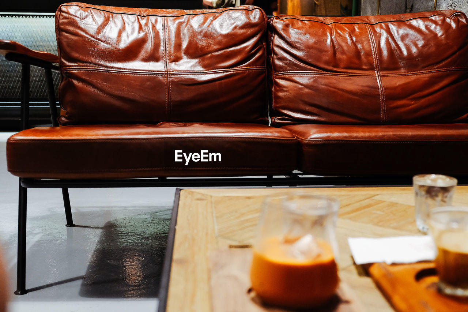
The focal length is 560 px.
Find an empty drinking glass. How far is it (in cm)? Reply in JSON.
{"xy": [431, 195], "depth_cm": 76.0}
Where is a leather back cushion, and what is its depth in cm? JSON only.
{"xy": [162, 64], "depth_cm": 164.9}
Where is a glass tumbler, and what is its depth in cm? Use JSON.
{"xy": [296, 250], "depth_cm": 60.1}
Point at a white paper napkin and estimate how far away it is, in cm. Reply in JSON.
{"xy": [392, 249], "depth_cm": 70.0}
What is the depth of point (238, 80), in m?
1.67
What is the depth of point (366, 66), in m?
1.72
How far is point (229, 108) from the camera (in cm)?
165.9
